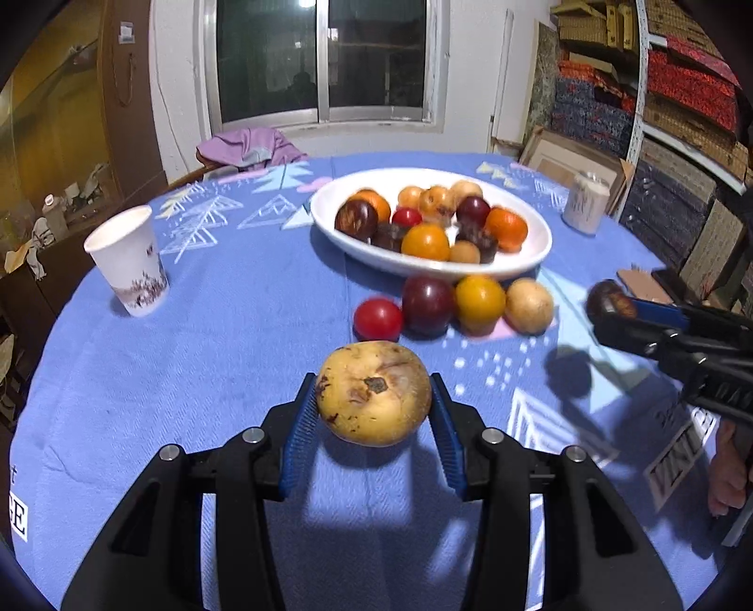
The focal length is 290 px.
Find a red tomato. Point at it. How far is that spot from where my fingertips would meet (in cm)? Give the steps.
Where the fingertips would meet: pixel (371, 385), depth ~ 13.1 cm
Red tomato: pixel (377, 319), depth ~ 17.6 cm
Forward = object depth - fingertip depth = 17.6 - 13.1 = 4.5 cm
Right of the fingertips ~ 0.4 cm
Down from the fingertips ~ -2.9 cm
Straight-line distance = sqrt(forward**2 + right**2 + down**2) = sqrt(4.5**2 + 0.4**2 + (-2.9)**2) = 5.4 cm
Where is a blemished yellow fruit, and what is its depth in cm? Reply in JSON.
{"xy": [372, 387], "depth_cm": 9.8}
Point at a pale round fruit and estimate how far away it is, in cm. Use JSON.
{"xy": [529, 312], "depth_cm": 18.4}
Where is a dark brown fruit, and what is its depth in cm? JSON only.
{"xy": [356, 219], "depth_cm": 22.7}
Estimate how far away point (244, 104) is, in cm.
104.6
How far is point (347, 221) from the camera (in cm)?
23.0
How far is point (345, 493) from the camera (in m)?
0.120
